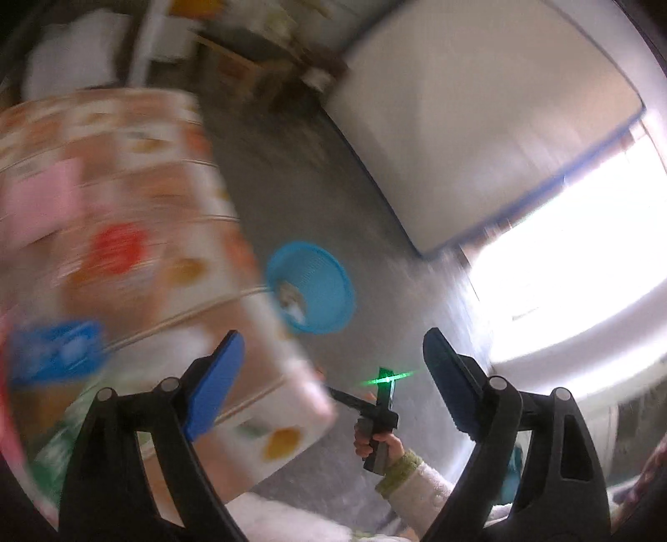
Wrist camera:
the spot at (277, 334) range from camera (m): 0.27
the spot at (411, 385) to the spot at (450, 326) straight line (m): 0.53
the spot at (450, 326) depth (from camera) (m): 1.37
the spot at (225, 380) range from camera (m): 0.09
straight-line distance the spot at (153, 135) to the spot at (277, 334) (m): 0.32
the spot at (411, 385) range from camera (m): 0.99
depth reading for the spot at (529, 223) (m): 1.85
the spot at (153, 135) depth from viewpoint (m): 0.26
